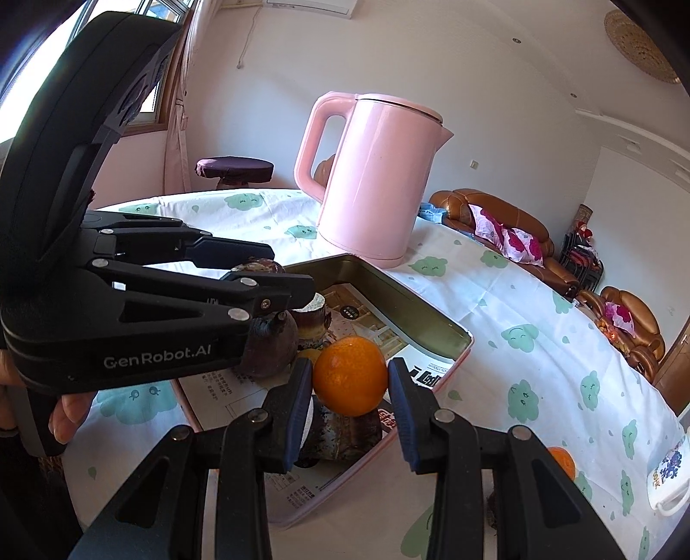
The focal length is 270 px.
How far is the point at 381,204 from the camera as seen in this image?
321mm

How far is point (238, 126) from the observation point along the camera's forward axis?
5.904 ft

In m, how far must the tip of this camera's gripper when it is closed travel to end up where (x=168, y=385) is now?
0.124

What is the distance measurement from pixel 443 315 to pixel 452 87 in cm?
281.8

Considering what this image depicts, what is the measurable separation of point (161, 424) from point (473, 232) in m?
2.396

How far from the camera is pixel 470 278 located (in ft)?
1.203

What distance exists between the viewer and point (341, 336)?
0.227 metres

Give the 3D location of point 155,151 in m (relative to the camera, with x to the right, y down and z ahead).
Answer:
(-1.459, -1.100, 1.378)

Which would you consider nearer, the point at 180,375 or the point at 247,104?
the point at 180,375

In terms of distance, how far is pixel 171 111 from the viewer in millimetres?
1308

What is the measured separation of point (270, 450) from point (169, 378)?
3.6cm

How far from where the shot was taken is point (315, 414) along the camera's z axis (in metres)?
0.122

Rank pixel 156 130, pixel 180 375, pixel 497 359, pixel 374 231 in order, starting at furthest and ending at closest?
pixel 156 130
pixel 374 231
pixel 497 359
pixel 180 375

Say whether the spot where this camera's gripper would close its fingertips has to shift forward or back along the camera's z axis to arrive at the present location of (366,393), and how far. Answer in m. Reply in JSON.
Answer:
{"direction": "back", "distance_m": 0.022}

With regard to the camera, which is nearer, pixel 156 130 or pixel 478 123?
pixel 156 130

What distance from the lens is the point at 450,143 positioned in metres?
2.218

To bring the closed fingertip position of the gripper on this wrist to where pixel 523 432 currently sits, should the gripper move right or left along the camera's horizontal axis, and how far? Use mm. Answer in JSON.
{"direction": "right", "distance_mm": 52}

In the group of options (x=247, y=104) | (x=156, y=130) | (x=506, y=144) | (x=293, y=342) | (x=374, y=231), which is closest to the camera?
(x=293, y=342)

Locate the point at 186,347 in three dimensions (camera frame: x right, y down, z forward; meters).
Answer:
(-0.044, 0.014, 0.062)

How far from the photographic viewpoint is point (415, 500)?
0.395ft

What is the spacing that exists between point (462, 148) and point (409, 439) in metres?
2.946

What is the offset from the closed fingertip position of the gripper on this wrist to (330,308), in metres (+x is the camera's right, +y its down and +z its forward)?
(-0.018, -0.026, 0.126)

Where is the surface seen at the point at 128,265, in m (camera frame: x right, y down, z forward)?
(-0.076, -0.011, 0.068)

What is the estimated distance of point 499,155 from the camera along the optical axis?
2.334 m

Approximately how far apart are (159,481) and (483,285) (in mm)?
405

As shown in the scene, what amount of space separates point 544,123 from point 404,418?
3.885 m
